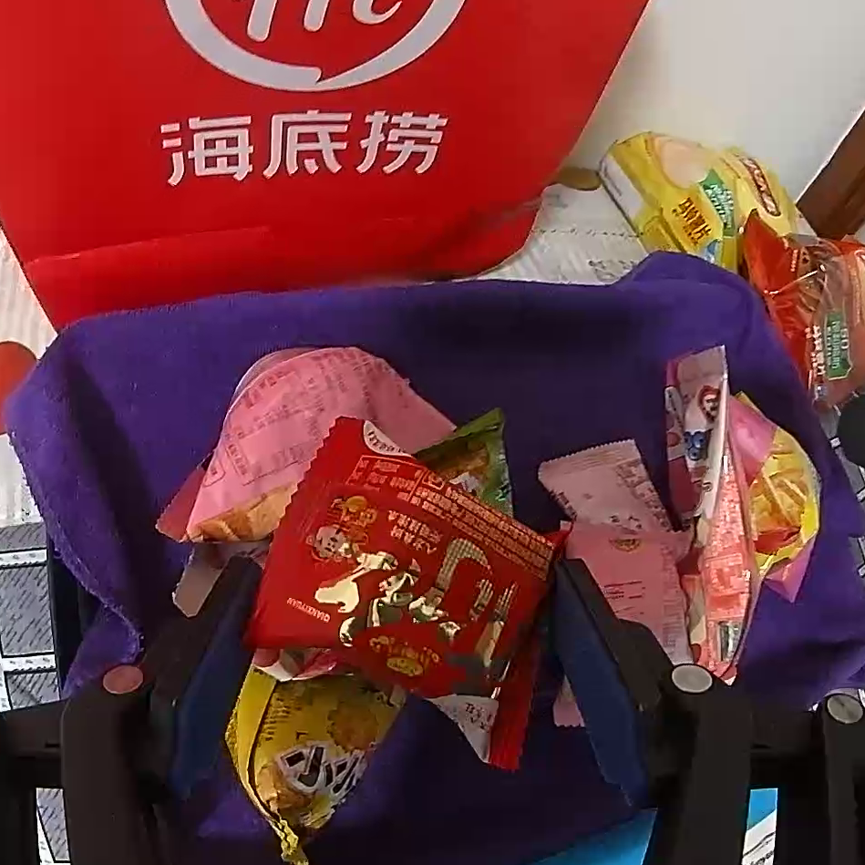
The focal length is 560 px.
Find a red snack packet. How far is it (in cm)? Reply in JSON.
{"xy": [406, 577], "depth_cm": 9.7}
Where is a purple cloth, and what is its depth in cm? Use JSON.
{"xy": [434, 358], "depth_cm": 22.7}
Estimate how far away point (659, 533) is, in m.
0.182
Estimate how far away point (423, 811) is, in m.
0.155
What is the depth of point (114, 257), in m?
0.186
